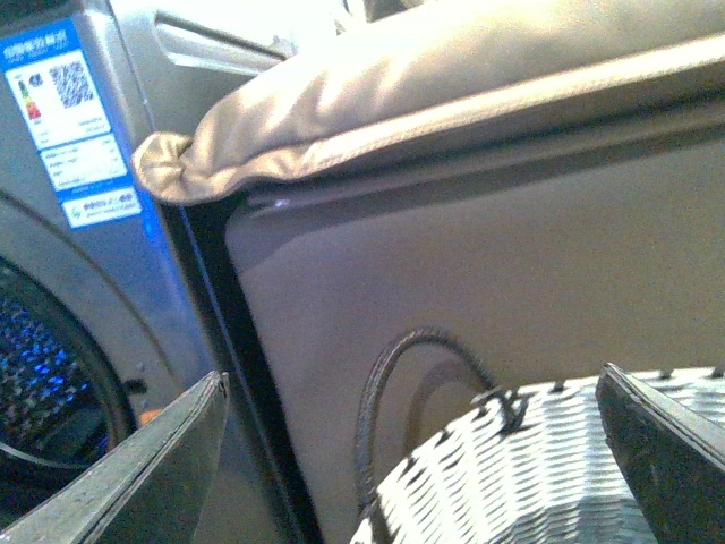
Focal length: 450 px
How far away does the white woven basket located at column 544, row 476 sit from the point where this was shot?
The image puts the white woven basket located at column 544, row 476 at a depth of 36.8 centimeters.
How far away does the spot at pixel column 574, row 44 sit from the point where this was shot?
The image puts the spot at pixel column 574, row 44 at a depth of 26.7 centimeters.
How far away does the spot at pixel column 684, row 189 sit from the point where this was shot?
The image puts the spot at pixel column 684, row 189 at a depth of 29.7 centimeters.
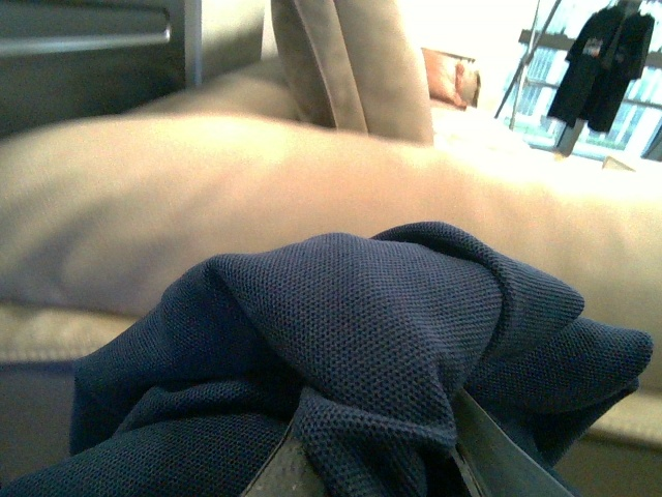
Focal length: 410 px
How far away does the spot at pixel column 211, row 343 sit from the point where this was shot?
The image puts the spot at pixel column 211, row 343 at a depth of 9.0 centimeters.
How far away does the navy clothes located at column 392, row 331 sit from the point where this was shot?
The image puts the navy clothes located at column 392, row 331 at a depth of 6.3 centimeters.
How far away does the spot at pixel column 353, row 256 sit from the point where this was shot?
The image puts the spot at pixel column 353, row 256 at a depth of 7.4 centimeters.
